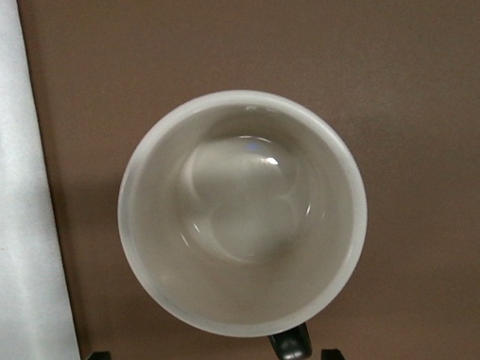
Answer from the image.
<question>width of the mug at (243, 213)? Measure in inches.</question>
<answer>4.0in</answer>
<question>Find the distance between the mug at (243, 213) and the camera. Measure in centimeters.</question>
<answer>22.2cm</answer>
